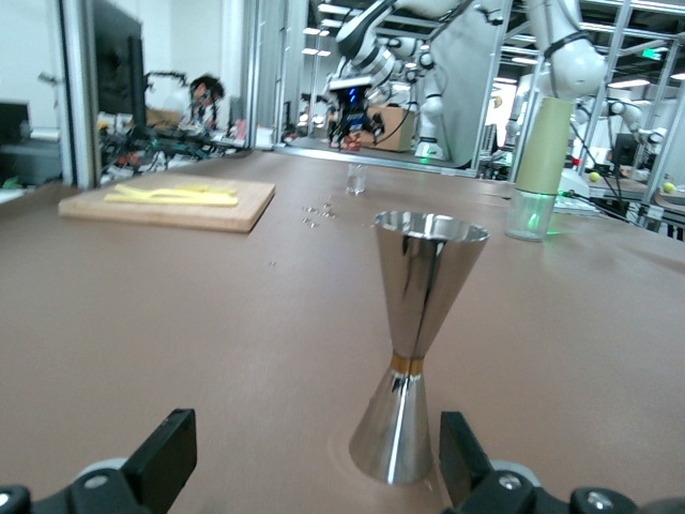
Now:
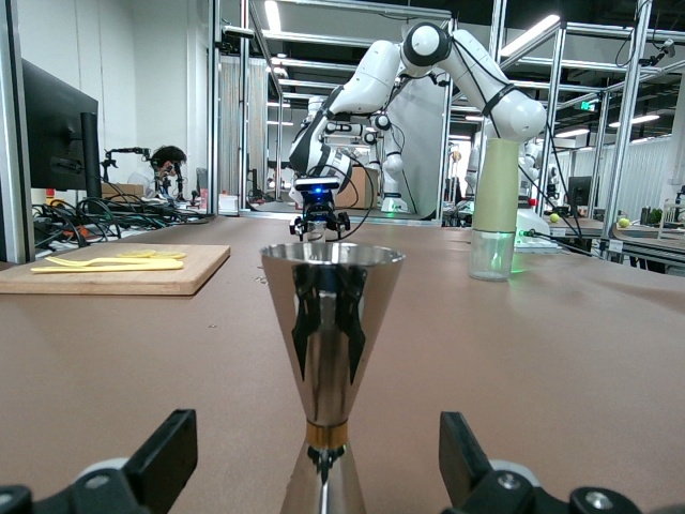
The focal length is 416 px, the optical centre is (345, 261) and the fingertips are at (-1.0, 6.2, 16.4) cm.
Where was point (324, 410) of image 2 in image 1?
[408, 346]
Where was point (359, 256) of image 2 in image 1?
[449, 230]
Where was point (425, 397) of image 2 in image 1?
[466, 343]
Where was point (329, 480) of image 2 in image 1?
[405, 399]
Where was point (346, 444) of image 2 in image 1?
[420, 375]
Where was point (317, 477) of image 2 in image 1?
[396, 395]
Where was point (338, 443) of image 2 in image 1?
[415, 373]
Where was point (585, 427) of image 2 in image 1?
[605, 382]
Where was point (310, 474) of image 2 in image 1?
[391, 393]
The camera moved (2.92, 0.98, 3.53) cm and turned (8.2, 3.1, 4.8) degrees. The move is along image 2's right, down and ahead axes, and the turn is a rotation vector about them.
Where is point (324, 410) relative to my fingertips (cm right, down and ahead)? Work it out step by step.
Same point in image 1: (408, 346)
Lens distortion: small
Corrected for the turn = (408, 346) rotated by (-8.2, -3.1, -4.8) degrees = (397, 404)
Disparity in x = 397 - 324 = 73 px
Pixels from centre = 397 - 345 = 52 px
Depth = (focal length * move right - pixels from centre * move ahead) / disparity = (416 * 2.92 - 52 * 3.53) / 73 = (1214.72 - 183.56) / 73 = 1031.16 / 73 = 14.1 cm
Right of the camera = (x - centre x) * depth / focal length = (324 - 345) * 14.1 / 416 = -0.7 cm
Down from the camera = (y - centre y) * depth / focal length = (410 - 261) * 14.1 / 416 = 5.1 cm
From the fingertips = (right, down, depth) - fingertips = (-0.7, 5.1, 14.1) - (-1.0, 6.2, 16.4) = (0.3, -1.1, -2.3) cm
Would the fingertips close on that exact spot? maybe
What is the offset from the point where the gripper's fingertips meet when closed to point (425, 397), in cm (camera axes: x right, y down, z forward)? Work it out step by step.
Same point in image 1: (466, 343)
Lens distortion: small
Corrected for the turn = (466, 343) rotated by (-8.2, -3.1, -4.8) degrees = (455, 395)
Disparity in x = 455 - 425 = 30 px
Pixels from centre = 455 - 345 = 110 px
Depth = (focal length * move right - pixels from centre * move ahead) / disparity = (416 * 2.92 - 110 * 3.53) / 30 = (1214.72 - 388.3) / 30 = 826.42 / 30 = 27.5 cm
Right of the camera = (x - centre x) * depth / focal length = (425 - 345) * 27.5 / 416 = 5.3 cm
Down from the camera = (y - centre y) * depth / focal length = (397 - 261) * 27.5 / 416 = 9.0 cm
From the fingertips = (right, down, depth) - fingertips = (5.3, 9.0, 27.5) - (-1.0, 6.2, 16.4) = (6.3, 2.8, 11.1) cm
Would the fingertips close on that exact spot? no
